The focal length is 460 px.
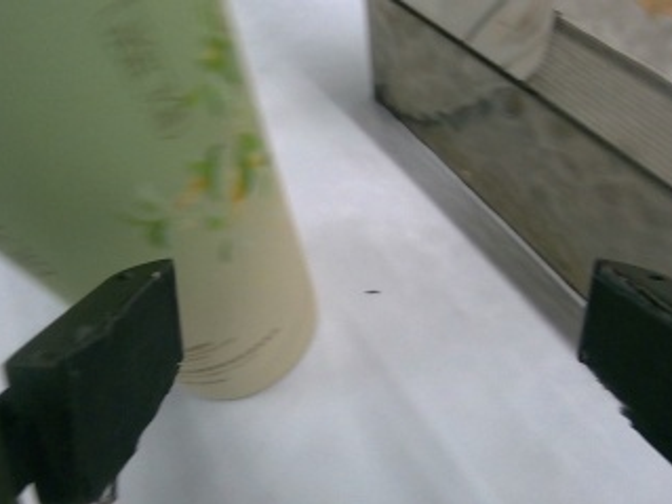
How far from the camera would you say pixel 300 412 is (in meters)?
0.191

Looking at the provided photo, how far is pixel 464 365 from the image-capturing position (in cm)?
19.3

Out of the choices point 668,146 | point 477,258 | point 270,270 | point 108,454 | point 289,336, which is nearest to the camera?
point 108,454

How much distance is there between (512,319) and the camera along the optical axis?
20.2cm

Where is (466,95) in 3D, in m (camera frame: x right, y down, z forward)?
(0.058, -0.069, 0.201)

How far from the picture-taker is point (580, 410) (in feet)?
0.586

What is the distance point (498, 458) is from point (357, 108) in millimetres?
210

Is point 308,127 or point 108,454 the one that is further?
point 308,127

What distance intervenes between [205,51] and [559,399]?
0.177 meters

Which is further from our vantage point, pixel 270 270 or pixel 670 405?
pixel 270 270

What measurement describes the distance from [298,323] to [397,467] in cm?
6.7

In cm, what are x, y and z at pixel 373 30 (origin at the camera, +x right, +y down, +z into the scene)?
(2.1, -11.9, 24.6)

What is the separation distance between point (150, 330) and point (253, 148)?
54 mm

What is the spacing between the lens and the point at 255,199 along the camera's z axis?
0.123 meters

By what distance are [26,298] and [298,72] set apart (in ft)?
0.703

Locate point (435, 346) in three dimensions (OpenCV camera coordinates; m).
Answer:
(0.043, 0.041, 0.199)

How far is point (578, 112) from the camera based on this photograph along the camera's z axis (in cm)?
26.4

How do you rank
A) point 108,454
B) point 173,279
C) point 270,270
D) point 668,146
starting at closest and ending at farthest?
1. point 108,454
2. point 173,279
3. point 270,270
4. point 668,146

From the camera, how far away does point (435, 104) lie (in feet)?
0.745

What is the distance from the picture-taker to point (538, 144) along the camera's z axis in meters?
0.176

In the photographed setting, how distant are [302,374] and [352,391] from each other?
0.023 meters

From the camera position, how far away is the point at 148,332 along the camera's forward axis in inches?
3.12

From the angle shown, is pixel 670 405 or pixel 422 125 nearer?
pixel 670 405
